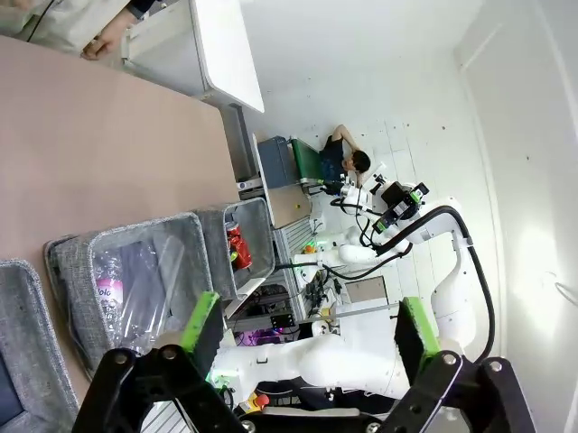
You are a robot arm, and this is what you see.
- Tell me if the point at (137, 208) is nearer to the camera than 1 foot. Answer yes or no.
- no
- How much distance separates the camera from the point at (312, 44)?
- around 8.9 feet
- Where along the depth axis is the point at (377, 61), counting from the camera?
- around 10.5 feet
